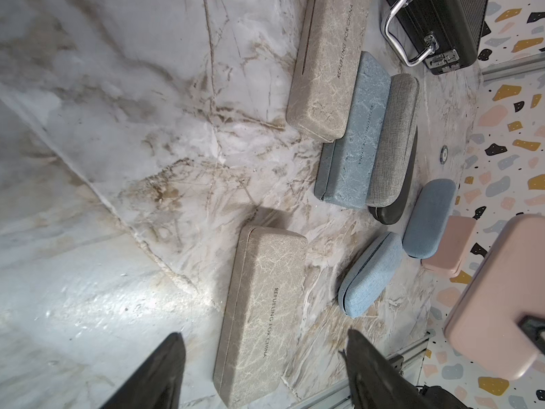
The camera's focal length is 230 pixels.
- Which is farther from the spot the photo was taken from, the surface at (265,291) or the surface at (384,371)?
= surface at (265,291)
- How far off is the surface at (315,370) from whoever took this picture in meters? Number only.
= 0.340
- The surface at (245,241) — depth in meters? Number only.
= 0.213
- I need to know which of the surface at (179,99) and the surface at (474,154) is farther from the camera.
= surface at (474,154)
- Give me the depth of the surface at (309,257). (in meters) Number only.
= 0.296
